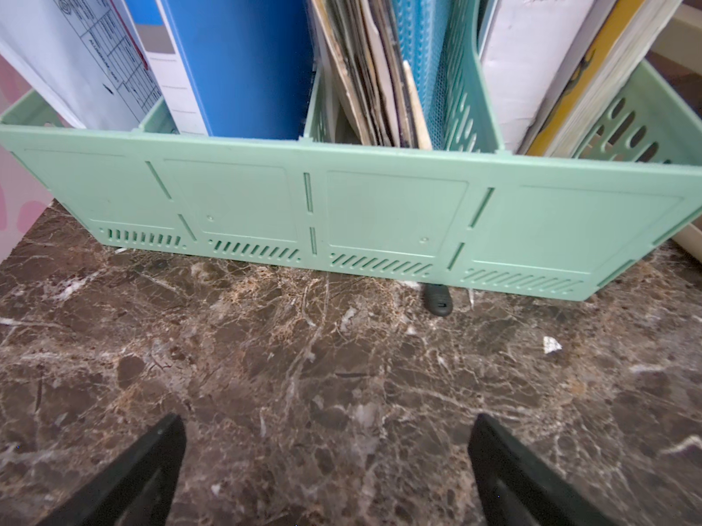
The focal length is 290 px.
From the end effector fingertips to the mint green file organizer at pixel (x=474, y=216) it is 10.9 cm.
